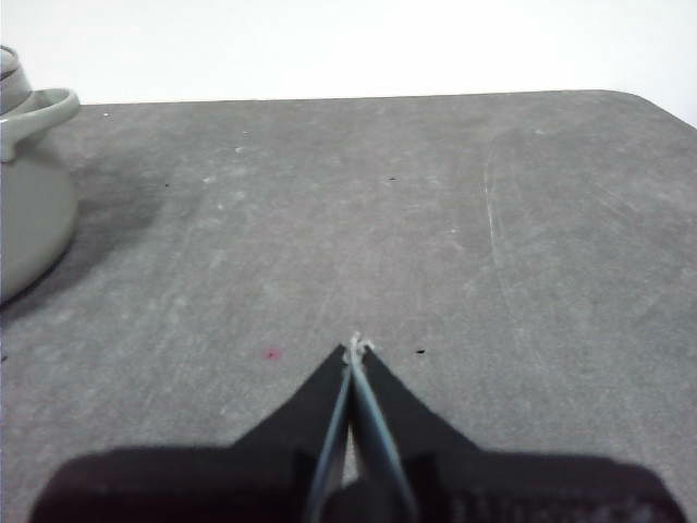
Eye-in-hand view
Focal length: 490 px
Is the pot handle seen at (38, 119) on the left or right of the gripper as seen in the photo?
Options: right | left
=> left
How far forward must the end effector still travel before its fingertips draw even with the pot handle seen at (38, 119)?
Options: 19.3 centimeters | 32.4 centimeters
=> 19.3 centimeters
Teleop check: in the wrist view, should I jog up or down to line up with the pot handle seen at (38, 119), and how far?
Options: up: 4.4 centimeters | down: 4.4 centimeters
=> up: 4.4 centimeters
